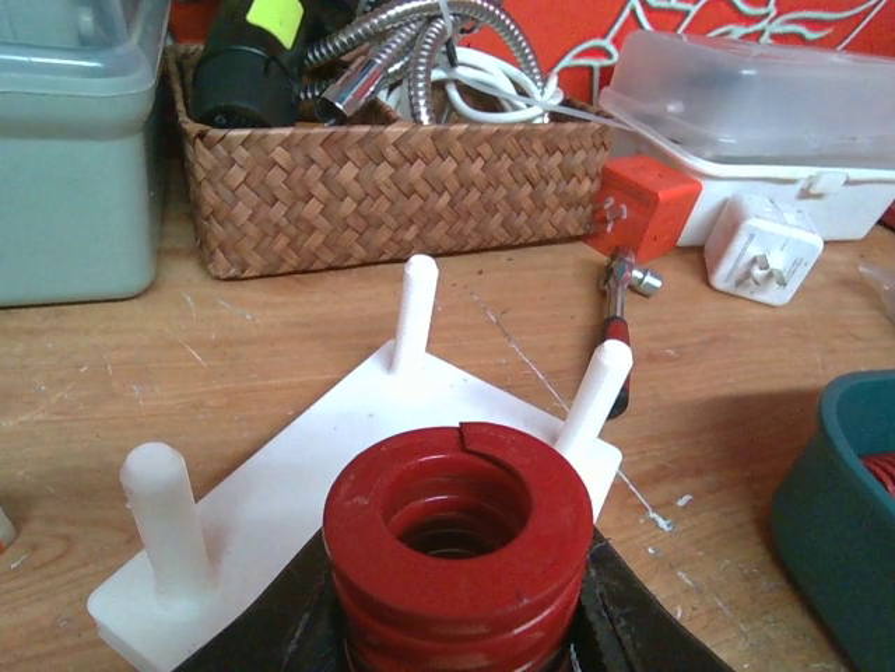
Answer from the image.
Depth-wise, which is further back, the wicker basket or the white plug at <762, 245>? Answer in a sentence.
Ranking the wicker basket and the white plug at <762, 245> by depth, the farther comes out as the white plug.
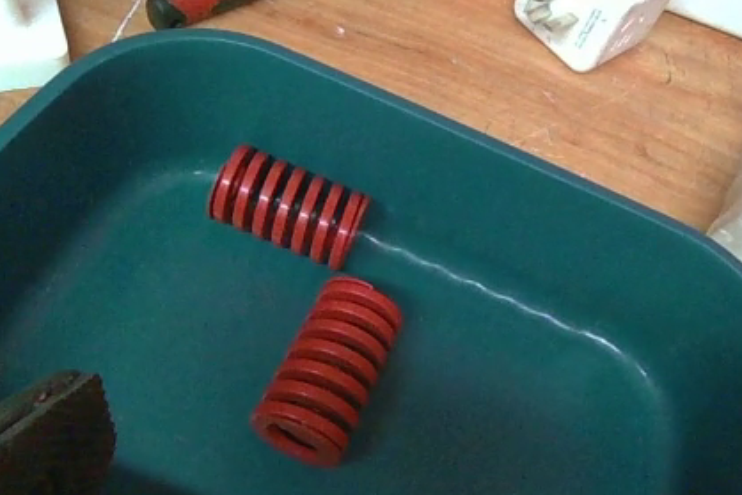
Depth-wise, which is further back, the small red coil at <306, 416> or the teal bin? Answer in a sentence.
Ranking the small red coil at <306, 416> and the teal bin by depth, the farther comes out as the teal bin.
